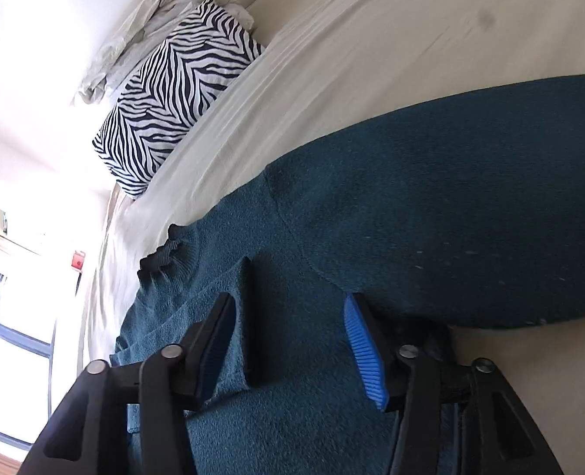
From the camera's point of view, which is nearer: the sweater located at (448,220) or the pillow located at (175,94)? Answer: sweater
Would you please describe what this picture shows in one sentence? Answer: A dark teal long-sleeved garment lies on a pale sheet beneath black gripper fingers, with a black-and-white zebra-patterned pillow near the top left.
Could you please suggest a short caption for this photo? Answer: Robot gripper above a dark sweater
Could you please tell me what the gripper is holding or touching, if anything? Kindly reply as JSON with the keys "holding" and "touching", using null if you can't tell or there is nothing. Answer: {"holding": null, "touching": null}
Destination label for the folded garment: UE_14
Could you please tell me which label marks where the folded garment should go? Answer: UE_14
